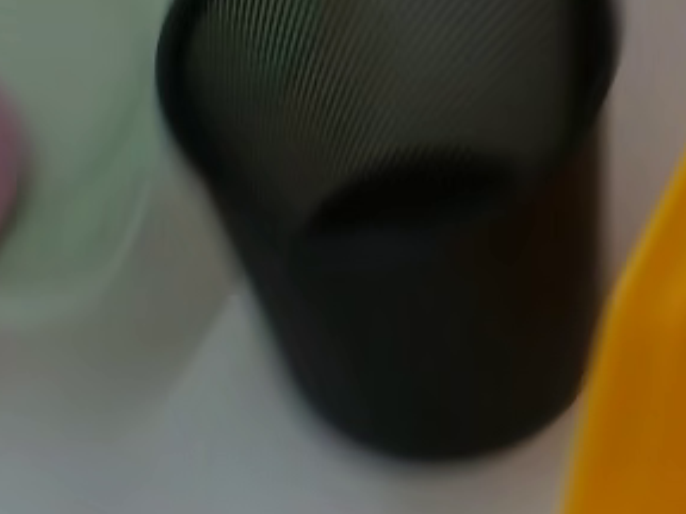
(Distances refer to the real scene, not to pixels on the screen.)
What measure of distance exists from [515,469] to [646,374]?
0.114m

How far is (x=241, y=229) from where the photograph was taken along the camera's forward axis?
0.852ft

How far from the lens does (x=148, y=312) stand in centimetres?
35.9

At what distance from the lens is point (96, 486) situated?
0.340 m

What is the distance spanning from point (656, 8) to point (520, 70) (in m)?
0.105

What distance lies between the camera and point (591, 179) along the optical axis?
25.7cm

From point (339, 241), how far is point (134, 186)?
143 mm

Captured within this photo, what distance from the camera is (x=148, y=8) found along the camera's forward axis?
1.314ft

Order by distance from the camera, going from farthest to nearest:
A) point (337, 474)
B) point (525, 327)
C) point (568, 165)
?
point (337, 474) → point (525, 327) → point (568, 165)

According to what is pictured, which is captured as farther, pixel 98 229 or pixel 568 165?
pixel 98 229

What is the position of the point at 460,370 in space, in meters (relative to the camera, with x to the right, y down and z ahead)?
(0.024, 0.023, 0.289)

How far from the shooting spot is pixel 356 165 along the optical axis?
34.0 centimetres

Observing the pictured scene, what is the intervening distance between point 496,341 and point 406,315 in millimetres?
24

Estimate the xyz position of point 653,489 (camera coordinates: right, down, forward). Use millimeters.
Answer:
(50, 38, 234)

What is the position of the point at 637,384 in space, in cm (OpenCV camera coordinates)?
(4.4, 1.9, 21.5)

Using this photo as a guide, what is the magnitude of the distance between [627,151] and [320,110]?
0.293 feet

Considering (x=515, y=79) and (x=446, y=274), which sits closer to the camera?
(x=446, y=274)

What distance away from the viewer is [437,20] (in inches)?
11.54

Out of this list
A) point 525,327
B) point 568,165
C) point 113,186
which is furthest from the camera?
point 113,186

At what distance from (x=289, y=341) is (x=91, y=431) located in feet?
0.233

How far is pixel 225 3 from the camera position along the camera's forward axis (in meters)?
0.277

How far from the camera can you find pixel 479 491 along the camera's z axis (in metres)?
0.323

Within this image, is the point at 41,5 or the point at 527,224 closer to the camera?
the point at 527,224
